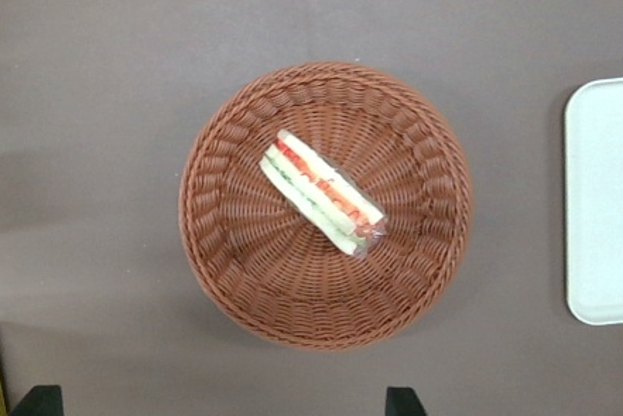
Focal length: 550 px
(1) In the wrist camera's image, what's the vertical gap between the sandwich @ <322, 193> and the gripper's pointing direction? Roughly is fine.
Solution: up 2 cm
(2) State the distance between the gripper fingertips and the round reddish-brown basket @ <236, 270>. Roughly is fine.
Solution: 44 cm
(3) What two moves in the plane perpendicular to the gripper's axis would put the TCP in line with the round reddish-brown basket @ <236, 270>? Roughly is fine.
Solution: left 2 cm / down 8 cm
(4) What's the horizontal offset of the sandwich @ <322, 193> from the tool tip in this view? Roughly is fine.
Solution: right 6 cm
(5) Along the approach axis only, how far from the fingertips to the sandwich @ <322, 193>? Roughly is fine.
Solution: 35 cm
